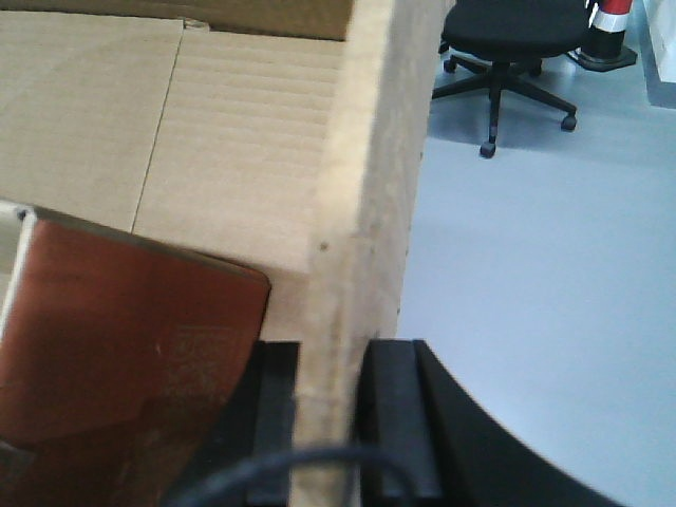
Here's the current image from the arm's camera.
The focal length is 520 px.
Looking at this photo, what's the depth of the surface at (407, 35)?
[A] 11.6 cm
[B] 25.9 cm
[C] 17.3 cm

A

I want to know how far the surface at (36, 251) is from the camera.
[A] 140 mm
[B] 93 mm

A

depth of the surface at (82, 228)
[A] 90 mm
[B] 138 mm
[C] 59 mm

B

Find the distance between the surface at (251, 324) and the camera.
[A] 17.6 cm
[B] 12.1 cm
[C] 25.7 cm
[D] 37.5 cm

C

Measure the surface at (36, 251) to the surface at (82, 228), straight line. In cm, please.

1.5 cm

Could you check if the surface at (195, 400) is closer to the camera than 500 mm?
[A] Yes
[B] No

A

